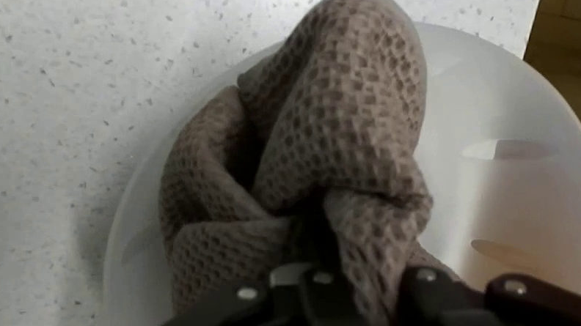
Judging by eye, the bowl at (552, 195) is 24.3 centimetres from the camera.
In this image, the depth of the brown towel at (350, 108) is roughly 13.1 centimetres.
Comparing pixel (362, 154) and pixel (36, 72), the smaller distance from the camera belongs to pixel (362, 154).
The z-distance from the camera to pixel (532, 194) is 25.6 centimetres.
Weighing pixel (175, 3) against pixel (300, 60) for camera distance, the nearer is pixel (300, 60).
